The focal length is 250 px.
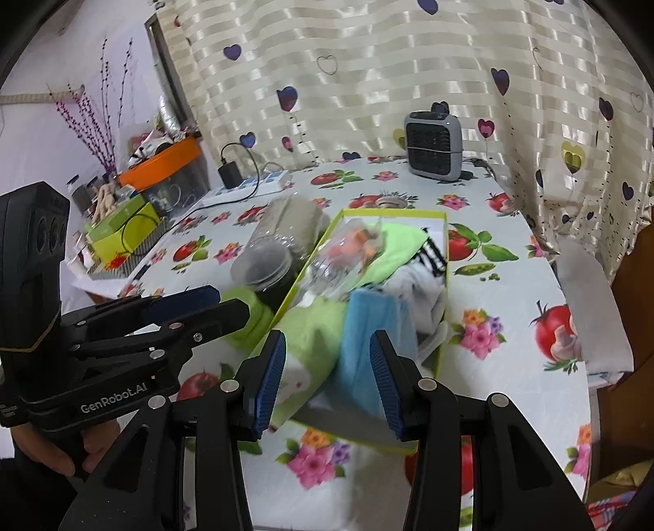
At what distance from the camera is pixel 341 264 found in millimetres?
189

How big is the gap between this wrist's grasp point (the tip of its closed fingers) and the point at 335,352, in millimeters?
49

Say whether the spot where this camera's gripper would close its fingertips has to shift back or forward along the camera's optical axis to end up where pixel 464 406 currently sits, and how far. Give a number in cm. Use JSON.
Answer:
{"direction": "back", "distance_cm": 6.2}

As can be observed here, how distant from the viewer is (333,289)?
0.617 ft

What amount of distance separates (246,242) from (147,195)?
0.524 metres

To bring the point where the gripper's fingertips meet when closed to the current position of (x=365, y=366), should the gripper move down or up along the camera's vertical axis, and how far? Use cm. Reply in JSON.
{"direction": "down", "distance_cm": 2.2}

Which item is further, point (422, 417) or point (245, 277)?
point (245, 277)

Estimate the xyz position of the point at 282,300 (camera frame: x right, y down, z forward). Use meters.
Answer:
(-0.045, 0.028, 0.264)

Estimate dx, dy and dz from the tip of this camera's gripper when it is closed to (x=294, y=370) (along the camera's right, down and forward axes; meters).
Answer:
(-0.022, 0.028, 0.031)

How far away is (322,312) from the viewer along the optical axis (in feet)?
0.614

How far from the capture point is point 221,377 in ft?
0.781

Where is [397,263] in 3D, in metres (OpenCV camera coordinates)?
(0.057, -0.008, 0.192)

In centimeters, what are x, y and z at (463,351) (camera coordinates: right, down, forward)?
(12.4, 7.0, 19.5)

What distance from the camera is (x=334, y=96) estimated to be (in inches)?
18.68

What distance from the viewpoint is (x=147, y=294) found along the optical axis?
1.311 feet

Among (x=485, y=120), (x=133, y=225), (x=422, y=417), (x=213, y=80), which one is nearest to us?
(x=422, y=417)

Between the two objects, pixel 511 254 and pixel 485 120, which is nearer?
pixel 511 254

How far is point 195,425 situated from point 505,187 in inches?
28.63

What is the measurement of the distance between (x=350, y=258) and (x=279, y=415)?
12.4 cm

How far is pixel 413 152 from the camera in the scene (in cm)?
43.2

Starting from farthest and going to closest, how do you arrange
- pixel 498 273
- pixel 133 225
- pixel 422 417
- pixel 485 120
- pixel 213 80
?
pixel 133 225 → pixel 213 80 → pixel 485 120 → pixel 498 273 → pixel 422 417

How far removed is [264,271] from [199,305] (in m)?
0.098

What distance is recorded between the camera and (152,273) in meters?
0.458

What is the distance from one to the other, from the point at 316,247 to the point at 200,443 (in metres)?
0.267

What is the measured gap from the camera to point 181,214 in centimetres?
68.8

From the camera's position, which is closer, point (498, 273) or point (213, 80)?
point (498, 273)

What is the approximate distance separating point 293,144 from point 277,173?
100mm
